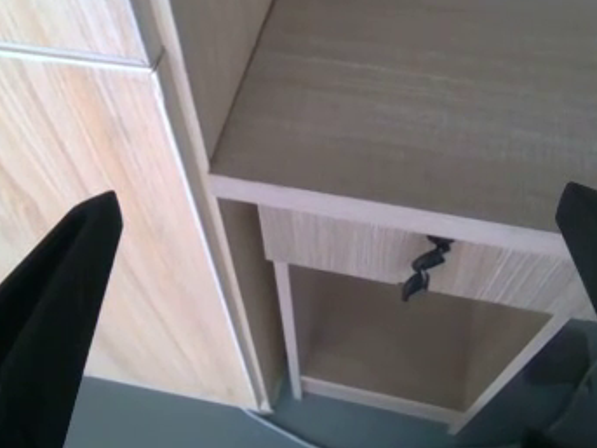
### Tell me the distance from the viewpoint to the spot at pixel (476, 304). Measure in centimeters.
87.4 cm, roughly.

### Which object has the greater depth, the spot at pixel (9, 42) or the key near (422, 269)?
the key near (422, 269)

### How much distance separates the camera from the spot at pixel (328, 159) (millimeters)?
Maybe 390 mm.

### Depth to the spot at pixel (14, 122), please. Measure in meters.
Its depth is about 0.354 m.

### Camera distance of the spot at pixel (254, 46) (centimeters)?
Around 45.2 cm.

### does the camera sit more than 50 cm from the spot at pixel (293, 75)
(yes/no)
No

